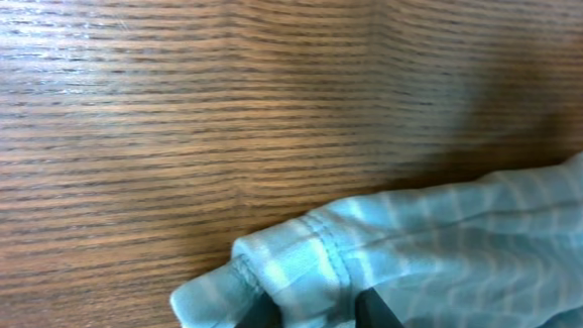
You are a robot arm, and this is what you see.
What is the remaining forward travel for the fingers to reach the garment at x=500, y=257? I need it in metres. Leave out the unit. 0.019
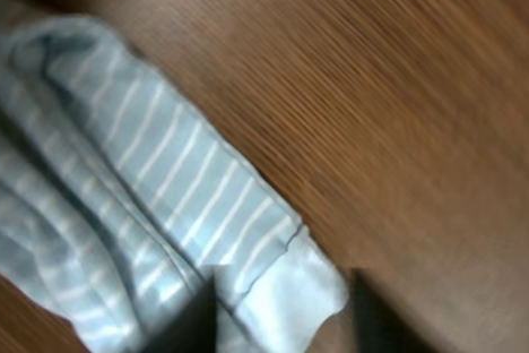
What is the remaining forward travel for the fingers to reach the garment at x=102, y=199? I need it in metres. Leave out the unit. 0.051
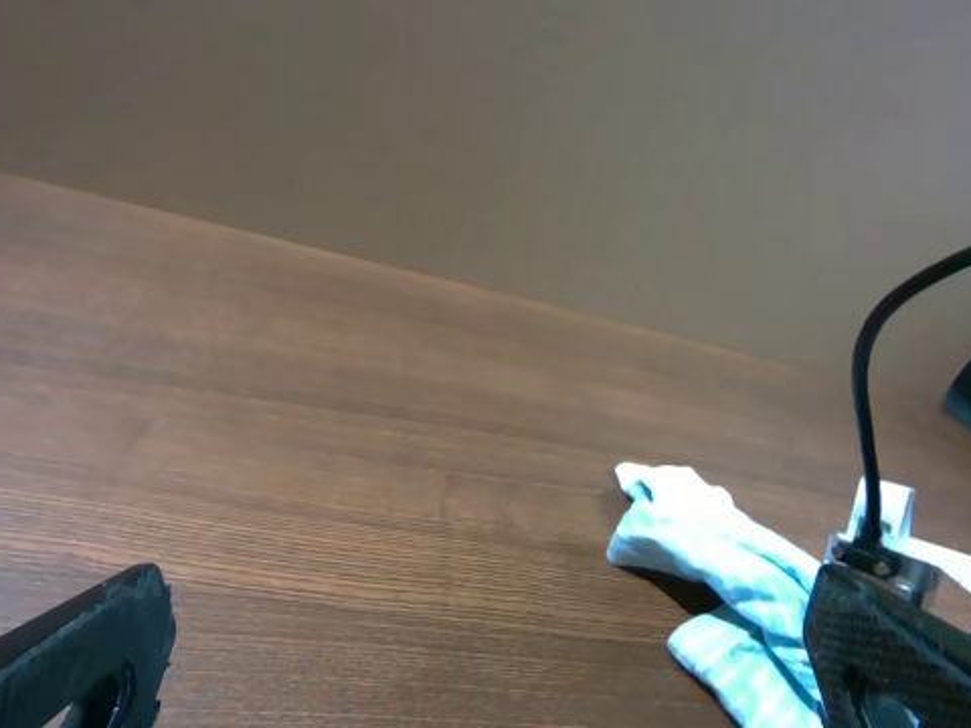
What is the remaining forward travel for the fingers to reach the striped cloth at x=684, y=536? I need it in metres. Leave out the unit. 0.201
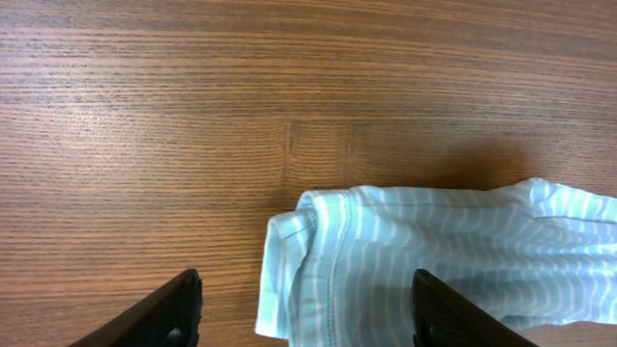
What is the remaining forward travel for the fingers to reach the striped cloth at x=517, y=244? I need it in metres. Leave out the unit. 0.097
